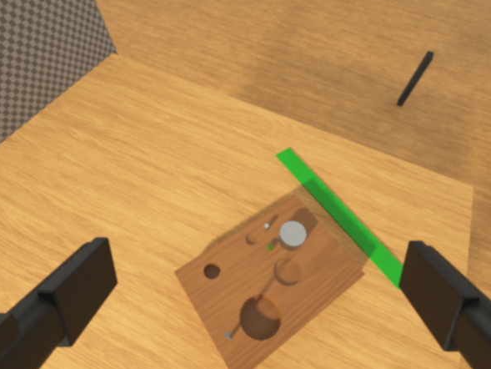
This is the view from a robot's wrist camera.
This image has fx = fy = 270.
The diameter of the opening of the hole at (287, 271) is 36 mm.
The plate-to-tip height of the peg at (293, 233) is 22 mm.
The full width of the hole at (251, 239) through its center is 16 mm.
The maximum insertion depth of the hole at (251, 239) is 4 mm.
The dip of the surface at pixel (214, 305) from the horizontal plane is 0°.
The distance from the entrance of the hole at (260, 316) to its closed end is 19 mm.
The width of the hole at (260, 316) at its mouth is 50 mm.
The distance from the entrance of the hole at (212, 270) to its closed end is 14 mm.
